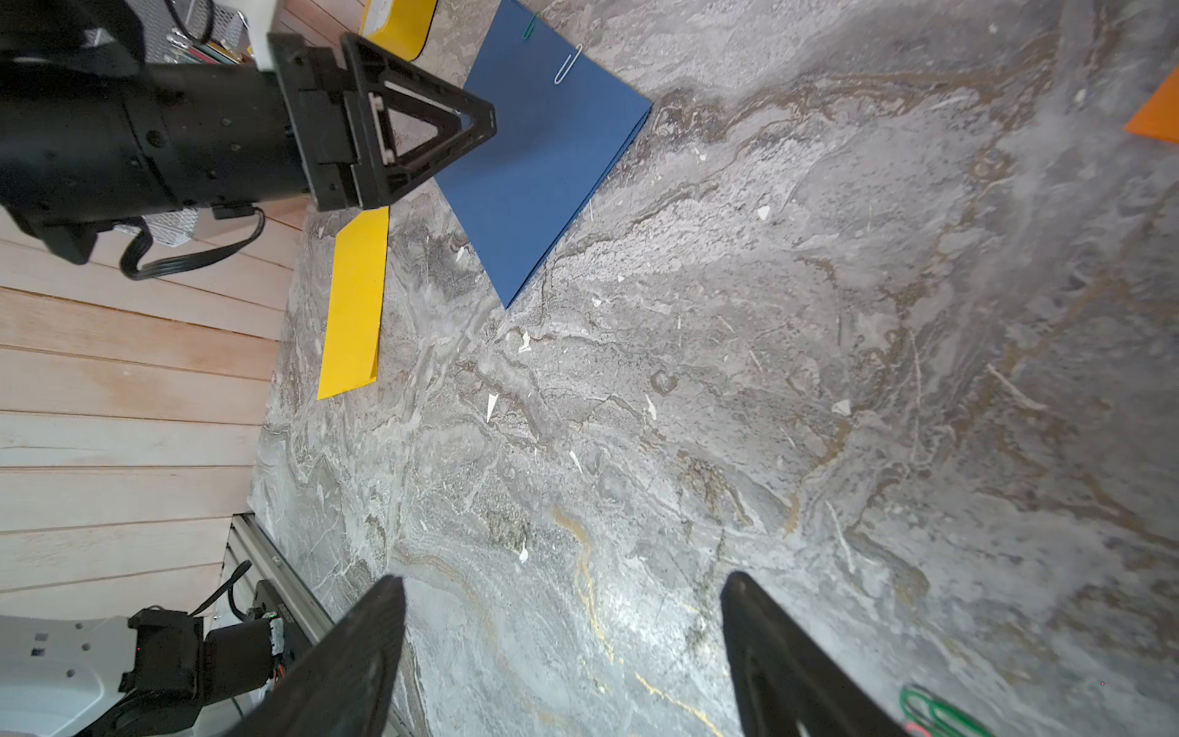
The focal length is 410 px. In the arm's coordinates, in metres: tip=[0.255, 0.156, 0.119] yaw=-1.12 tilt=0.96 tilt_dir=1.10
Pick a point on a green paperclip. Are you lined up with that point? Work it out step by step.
Green paperclip: at (931, 712)
Going straight down, the gripper lands at: (738, 543)
Error right in the image: about 0.056 m
Error up in the image: about -0.041 m
Image right, in the arm's axes = (cos(yaw), sin(yaw)) = (cos(-1.12), sin(-1.12)) = (0.436, -0.900)
Image up, in the arm's axes = (-sin(yaw), cos(yaw)) = (0.900, 0.436)
Move = error right * image right + error up * image up = 0.056 * (0.436, -0.900) + (-0.041) * (0.900, 0.436) = (-0.012, -0.068) m
Target = tip + move = (0.255, 0.156) + (-0.012, -0.068) = (0.243, 0.088) m
Distance to move = sqrt((-0.012)^2 + (-0.068)^2) = 0.069 m
Lined up (within 0.02 m)? 0.069 >= 0.02, so no
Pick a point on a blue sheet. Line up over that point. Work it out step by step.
Blue sheet: at (517, 190)
Going straight down, the gripper lands at: (738, 543)
Error right in the image: about -0.143 m
Error up in the image: about 0.223 m
Image right, in the arm's axes = (cos(yaw), sin(yaw)) = (cos(-1.12), sin(-1.12)) = (0.436, -0.900)
Image up, in the arm's axes = (-sin(yaw), cos(yaw)) = (0.900, 0.436)
Move = error right * image right + error up * image up = -0.143 * (0.436, -0.900) + 0.223 * (0.900, 0.436) = (0.138, 0.226) m
Target = tip + move = (0.255, 0.156) + (0.138, 0.226) = (0.393, 0.382) m
Distance to move = sqrt(0.138^2 + 0.226^2) = 0.265 m
Lined up before the move (within 0.02 m)? 0.265 >= 0.02, so no
